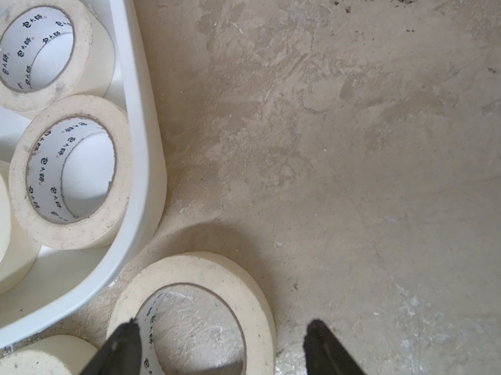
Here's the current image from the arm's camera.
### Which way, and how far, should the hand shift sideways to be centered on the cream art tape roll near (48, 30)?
Left 17.2 cm

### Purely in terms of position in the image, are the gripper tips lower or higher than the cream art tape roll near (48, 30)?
Lower

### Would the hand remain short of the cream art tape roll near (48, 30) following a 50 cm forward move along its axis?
Nope

